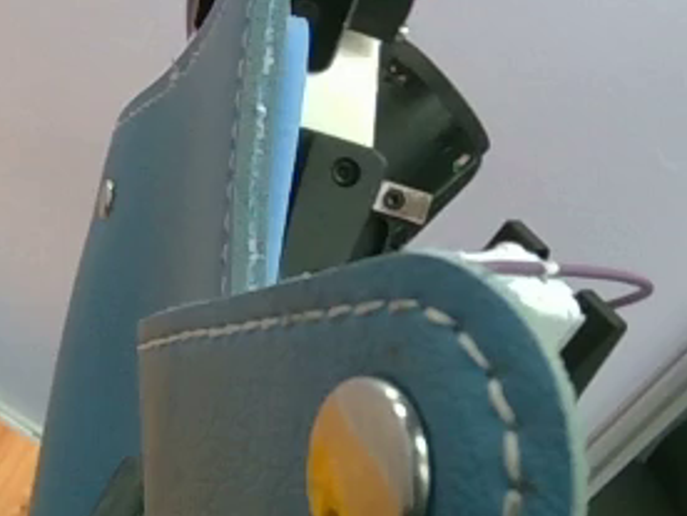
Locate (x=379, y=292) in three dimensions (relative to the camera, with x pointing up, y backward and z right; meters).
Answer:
(-0.002, -0.060, 0.002)

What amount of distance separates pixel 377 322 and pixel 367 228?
25.5cm

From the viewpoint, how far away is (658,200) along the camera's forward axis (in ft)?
2.855

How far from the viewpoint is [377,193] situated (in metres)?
0.294

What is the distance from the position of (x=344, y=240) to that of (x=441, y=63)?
580mm

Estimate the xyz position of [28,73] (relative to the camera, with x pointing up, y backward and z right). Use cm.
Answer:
(15.2, -87.9, -26.2)

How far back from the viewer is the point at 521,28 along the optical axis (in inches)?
32.76

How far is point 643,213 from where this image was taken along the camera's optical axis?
2.870 ft

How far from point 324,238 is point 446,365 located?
23.3 cm

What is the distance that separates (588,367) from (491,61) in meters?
0.295

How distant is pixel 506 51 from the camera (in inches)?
33.01

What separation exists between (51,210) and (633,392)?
1.697 feet

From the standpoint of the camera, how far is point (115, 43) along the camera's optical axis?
86.3cm

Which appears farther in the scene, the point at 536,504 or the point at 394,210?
the point at 394,210

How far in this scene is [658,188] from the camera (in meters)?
0.866

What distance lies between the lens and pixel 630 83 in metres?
0.839

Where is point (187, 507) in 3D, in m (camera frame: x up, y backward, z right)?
(-0.019, -0.081, -0.012)

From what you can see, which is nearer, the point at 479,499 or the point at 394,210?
the point at 479,499

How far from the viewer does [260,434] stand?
0.069 meters

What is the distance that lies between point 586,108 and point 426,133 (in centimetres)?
50.4
